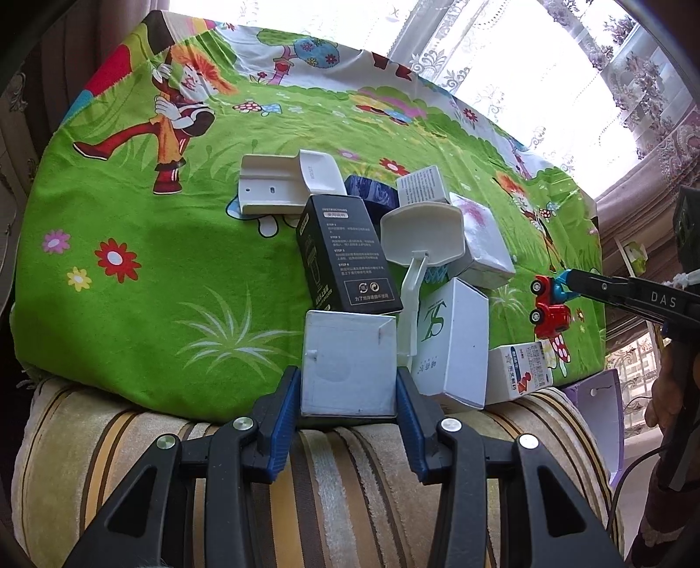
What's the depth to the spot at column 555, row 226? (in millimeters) 433 mm.
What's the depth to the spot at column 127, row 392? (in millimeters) 106 mm.
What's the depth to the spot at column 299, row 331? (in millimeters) 163 mm.
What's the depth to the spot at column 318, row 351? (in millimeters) 108 mm.
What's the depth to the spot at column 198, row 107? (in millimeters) 219 mm.
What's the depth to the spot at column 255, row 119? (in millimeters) 246 mm.
